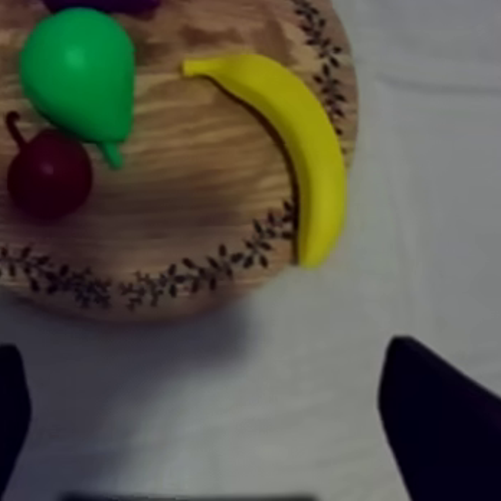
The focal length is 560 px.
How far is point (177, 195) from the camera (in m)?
0.333
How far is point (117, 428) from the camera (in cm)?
31.2
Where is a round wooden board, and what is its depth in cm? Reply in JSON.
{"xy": [176, 241], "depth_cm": 32.5}
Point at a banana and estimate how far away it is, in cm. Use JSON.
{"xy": [249, 75], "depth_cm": 32.7}
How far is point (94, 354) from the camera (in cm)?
31.1
